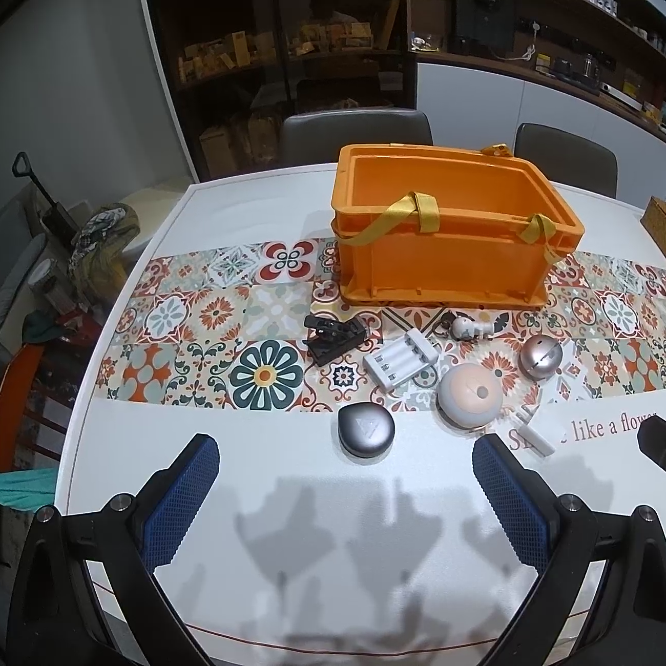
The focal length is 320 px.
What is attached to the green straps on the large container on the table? The straps are yellow, not green; they are attached to the container itself.
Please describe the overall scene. The scene is an indoor room with a white table covered in part by a colourful tile-patterned runner. An orange crate stands towards the back of the table, with several small white, black and silver-grey items in front of it. Dark chairs and a cabinet with shelves are visible behind the table, and black gripper parts with blue pads appear in the foreground.
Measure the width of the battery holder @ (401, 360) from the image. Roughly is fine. roughly 0.05 meters
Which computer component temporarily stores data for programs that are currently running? Random-access memory (RAM).
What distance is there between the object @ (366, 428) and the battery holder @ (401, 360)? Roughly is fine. roughly 0.10 meters
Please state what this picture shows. The picture shows a white table with a patterned runner, on which an open orange crate and several small objects are placed, with parts of a gripper in the foreground.
